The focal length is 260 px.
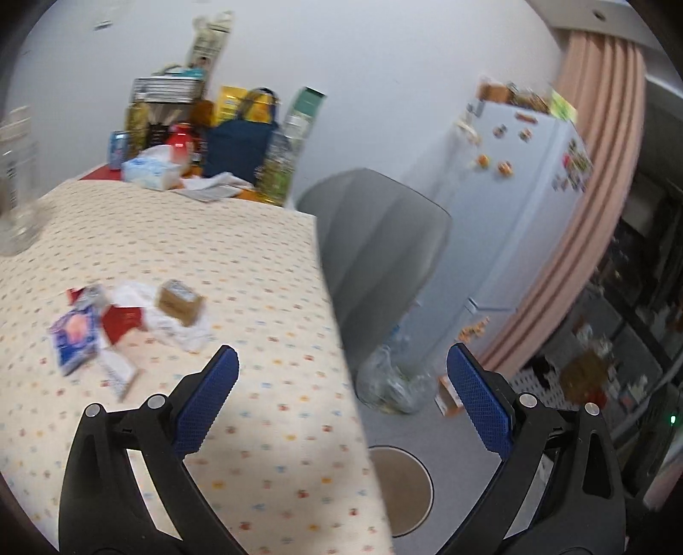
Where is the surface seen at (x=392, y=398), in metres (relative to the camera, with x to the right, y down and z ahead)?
(0.219, 0.541, 1.032)

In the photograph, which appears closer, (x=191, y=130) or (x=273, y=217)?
(x=273, y=217)

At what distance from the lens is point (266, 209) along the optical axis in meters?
0.583

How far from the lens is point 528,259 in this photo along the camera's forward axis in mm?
923

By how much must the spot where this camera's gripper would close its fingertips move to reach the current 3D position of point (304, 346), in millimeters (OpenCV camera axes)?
(-43, 51, 170)

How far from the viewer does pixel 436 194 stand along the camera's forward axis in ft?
3.892

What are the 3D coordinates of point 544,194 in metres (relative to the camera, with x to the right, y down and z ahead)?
(0.735, -0.286, 0.712)

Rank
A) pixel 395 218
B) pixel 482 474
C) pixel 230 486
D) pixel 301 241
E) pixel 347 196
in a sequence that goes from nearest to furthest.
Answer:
pixel 230 486 → pixel 301 241 → pixel 395 218 → pixel 347 196 → pixel 482 474

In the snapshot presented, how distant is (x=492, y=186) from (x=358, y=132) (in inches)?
23.86

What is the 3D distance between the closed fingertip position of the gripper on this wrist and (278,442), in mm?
138

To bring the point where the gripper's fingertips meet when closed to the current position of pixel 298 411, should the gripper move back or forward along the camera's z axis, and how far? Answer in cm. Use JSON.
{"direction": "forward", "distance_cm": 9.5}

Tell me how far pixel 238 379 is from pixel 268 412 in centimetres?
4.4

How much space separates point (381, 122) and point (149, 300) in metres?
1.082

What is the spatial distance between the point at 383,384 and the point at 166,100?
4.527 feet

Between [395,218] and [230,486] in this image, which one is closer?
[230,486]

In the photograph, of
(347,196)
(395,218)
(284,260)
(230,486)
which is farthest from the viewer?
(347,196)

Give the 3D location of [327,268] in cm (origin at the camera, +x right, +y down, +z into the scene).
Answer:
(-4.3, -1.6, 81.7)

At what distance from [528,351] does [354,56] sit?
1601 mm

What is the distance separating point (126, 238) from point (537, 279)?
1.544m

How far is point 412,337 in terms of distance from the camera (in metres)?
1.272

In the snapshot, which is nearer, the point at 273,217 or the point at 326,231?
the point at 273,217

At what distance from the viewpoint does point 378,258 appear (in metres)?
0.711

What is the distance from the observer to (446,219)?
625 mm

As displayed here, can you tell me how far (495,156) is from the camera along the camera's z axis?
0.893 metres

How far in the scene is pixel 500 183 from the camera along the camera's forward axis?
0.878 metres

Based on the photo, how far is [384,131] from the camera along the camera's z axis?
1.013 m

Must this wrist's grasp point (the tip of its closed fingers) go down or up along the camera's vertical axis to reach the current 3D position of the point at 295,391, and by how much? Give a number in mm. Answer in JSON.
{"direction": "down", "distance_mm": 84}
